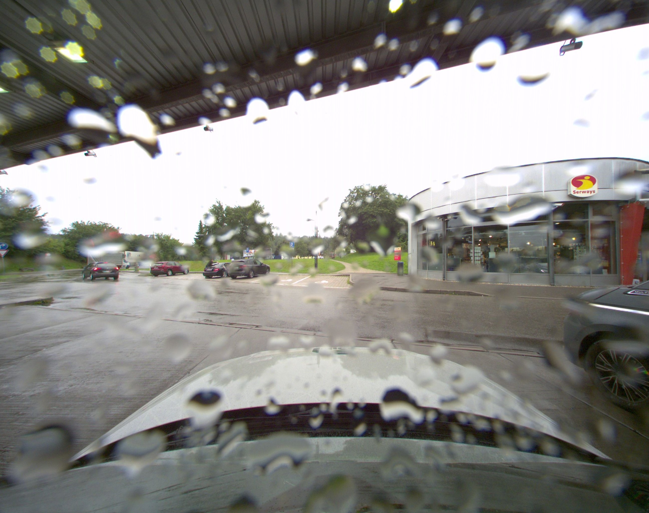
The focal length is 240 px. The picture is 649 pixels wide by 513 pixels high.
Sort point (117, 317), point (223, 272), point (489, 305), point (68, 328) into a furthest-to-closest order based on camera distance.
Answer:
1. point (223, 272)
2. point (489, 305)
3. point (117, 317)
4. point (68, 328)

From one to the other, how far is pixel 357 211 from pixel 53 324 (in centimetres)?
4033

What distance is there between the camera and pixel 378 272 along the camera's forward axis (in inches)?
763

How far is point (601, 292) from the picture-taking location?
103 inches

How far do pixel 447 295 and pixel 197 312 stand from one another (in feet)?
28.5

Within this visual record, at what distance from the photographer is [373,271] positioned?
2080 cm

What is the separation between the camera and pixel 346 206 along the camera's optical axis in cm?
4351

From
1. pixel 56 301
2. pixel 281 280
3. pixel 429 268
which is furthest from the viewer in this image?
pixel 281 280

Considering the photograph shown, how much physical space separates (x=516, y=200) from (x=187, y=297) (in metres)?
15.1

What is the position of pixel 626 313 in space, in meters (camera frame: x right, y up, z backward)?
(2.88, -0.56, -2.35)

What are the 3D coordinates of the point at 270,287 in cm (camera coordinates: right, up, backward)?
(-320, -173, -1316)

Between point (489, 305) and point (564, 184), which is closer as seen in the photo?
point (489, 305)

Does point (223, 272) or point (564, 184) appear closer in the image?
point (564, 184)

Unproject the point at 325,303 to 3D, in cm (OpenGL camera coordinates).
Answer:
(-12, -157, -800)

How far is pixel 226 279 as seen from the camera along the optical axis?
67.1 feet

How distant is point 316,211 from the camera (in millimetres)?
23983

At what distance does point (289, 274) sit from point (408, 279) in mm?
11757

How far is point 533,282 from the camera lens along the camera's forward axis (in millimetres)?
11162

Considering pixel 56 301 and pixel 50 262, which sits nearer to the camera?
pixel 56 301

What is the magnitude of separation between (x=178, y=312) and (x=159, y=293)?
19.6 feet

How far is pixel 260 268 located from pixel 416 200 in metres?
14.3

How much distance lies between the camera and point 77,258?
177 feet

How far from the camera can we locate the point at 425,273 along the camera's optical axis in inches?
611
